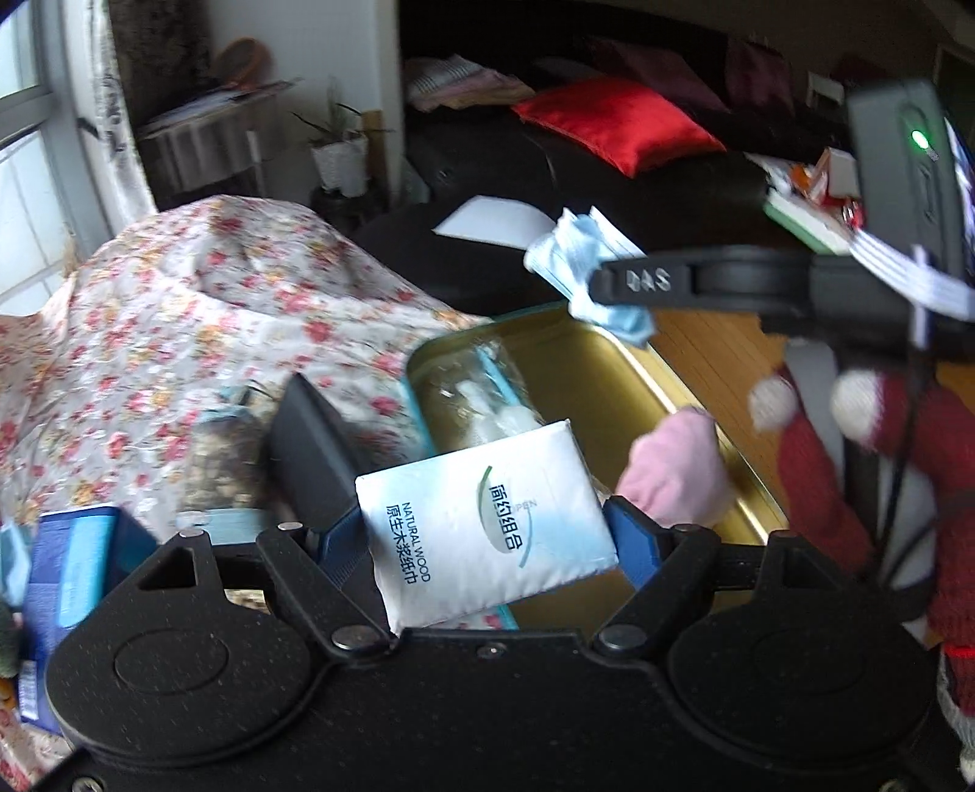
The estimated length of the white tissue pack at (x=495, y=523) is 2.6 inches.
The white tissue pack at (x=495, y=523) is approximately 1.8 inches in width.
Looking at the white tissue pack at (x=495, y=523) and the gold tin tray at (x=614, y=392), the one further back is the gold tin tray.
